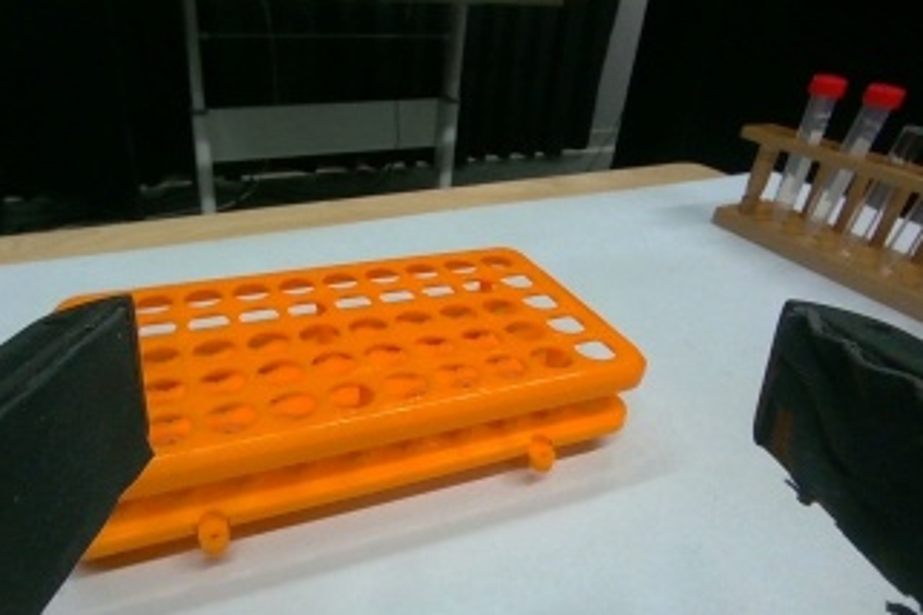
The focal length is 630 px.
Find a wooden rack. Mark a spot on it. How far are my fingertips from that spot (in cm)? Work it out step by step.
Where the fingertips would meet: pixel (444, 338), depth ~ 11.4 cm
Wooden rack: pixel (921, 288), depth ~ 42.2 cm
Forward = object depth - fingertip depth = 42.2 - 11.4 = 30.8 cm
Right of the fingertips ~ 35.2 cm
Down from the fingertips ~ -1.3 cm
Total distance = sqrt(forward**2 + right**2 + down**2) = sqrt(30.8**2 + 35.2**2 + (-1.3)**2) = 46.8 cm
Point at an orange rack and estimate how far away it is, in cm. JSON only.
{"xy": [352, 380], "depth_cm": 24.8}
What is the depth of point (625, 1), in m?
2.486
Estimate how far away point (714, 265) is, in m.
0.471
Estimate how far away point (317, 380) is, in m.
0.247
